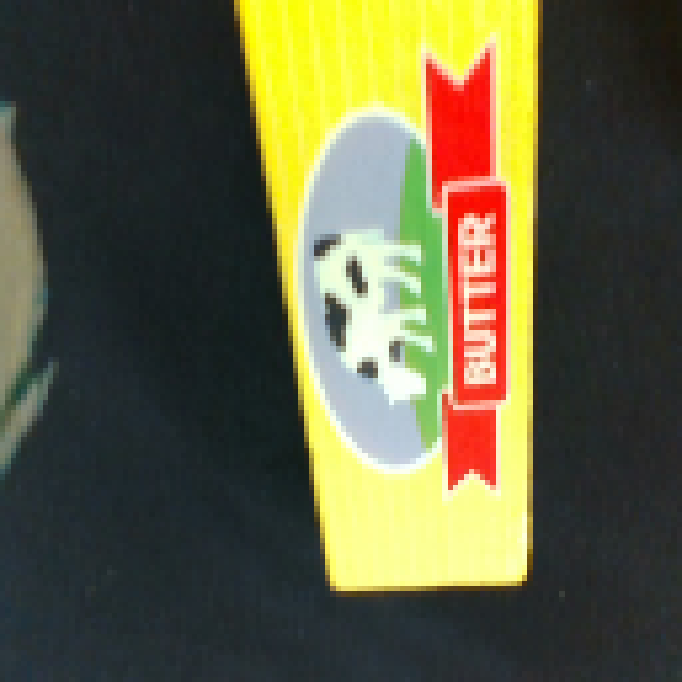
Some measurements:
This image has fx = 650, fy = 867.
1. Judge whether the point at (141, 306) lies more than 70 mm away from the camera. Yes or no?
Yes.
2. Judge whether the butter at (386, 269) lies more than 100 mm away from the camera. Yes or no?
No.
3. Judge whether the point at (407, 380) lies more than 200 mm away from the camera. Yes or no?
No.
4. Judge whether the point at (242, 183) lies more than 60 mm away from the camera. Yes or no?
Yes.
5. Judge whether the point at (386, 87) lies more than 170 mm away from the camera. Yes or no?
No.
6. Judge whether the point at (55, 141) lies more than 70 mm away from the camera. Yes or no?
Yes.
